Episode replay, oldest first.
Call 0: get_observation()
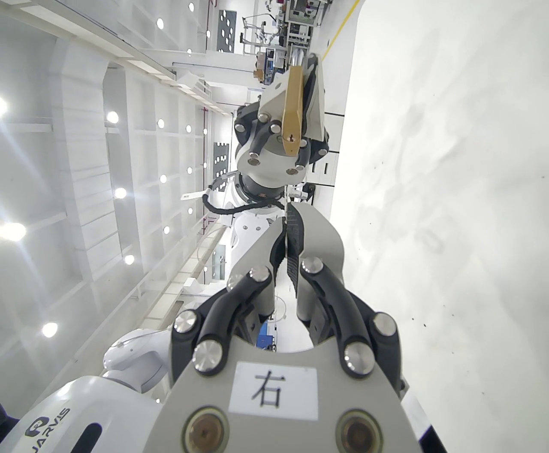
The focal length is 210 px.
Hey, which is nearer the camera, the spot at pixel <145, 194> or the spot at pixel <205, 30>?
It looks like the spot at pixel <145, 194> is nearer.

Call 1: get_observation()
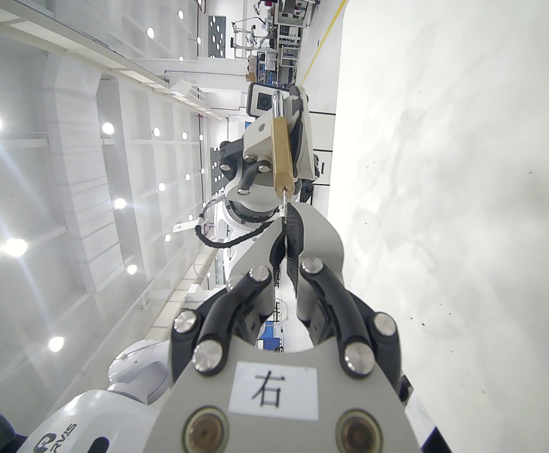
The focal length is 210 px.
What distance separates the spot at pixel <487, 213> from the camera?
The depth is 0.6 feet.

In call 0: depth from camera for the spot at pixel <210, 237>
The spot at pixel <210, 237> sits about 23.6 feet away.

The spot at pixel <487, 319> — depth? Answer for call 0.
I'd say 0.5 feet.

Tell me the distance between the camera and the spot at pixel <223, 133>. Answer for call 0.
The spot at pixel <223, 133> sits about 22.5 feet away.

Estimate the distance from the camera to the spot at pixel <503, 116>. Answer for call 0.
Approximately 0.5 feet.

